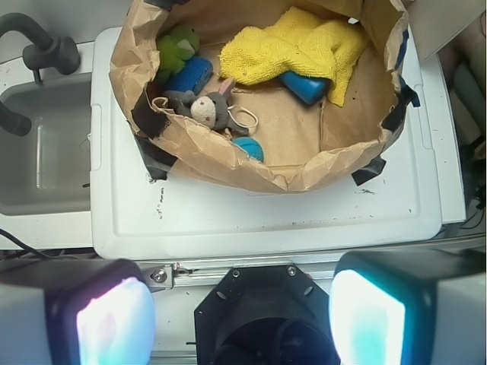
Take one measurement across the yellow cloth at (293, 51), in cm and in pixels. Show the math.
Actual size: about 14.0 cm
Edges: (234, 37), (354, 67)
Size in pixels = sqrt((354 - 234)^2 + (67 - 37)^2) = 124 px
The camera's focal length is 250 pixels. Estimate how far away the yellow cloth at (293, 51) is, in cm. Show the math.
Distance = focal length * actual size / size in pixels = 250 * 14.0 / 124 = 28.2 cm
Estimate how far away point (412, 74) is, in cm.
29.6
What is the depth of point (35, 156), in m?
0.384
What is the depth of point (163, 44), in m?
0.264
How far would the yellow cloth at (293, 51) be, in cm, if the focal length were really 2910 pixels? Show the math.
Distance = focal length * actual size / size in pixels = 2910 * 14.0 / 124 = 328.5 cm
